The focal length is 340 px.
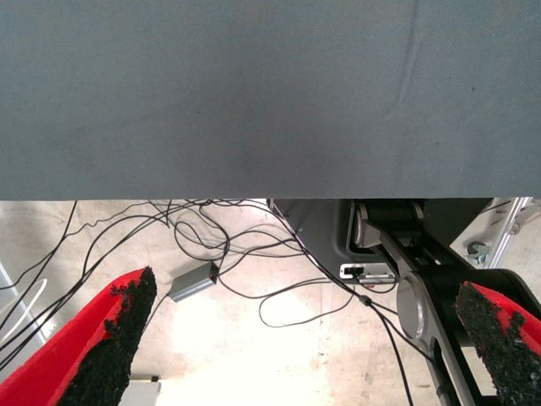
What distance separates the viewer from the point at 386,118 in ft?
0.729

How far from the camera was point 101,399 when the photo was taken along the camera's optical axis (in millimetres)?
69

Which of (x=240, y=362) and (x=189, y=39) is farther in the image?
(x=240, y=362)

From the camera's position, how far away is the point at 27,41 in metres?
0.197

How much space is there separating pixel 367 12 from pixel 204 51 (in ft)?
0.312

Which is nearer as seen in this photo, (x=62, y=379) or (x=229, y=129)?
(x=62, y=379)

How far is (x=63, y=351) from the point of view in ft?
0.221

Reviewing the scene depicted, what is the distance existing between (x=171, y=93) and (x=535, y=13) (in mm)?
216

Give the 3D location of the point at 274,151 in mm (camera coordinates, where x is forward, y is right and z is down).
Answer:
(234, 2, -35)

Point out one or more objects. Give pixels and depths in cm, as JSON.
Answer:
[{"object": "black stand", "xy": [411, 280], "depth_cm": 56.3}]

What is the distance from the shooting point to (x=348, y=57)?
0.202 m

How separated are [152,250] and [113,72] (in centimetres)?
133.8

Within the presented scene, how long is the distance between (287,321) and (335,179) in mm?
1561

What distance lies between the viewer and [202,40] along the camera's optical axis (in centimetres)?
19.7

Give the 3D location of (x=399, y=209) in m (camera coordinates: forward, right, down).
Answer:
(0.902, 0.341, 0.018)

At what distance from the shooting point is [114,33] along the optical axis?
0.640 ft

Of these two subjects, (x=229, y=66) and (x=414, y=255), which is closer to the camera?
(x=229, y=66)

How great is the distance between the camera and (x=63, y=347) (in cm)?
6.8
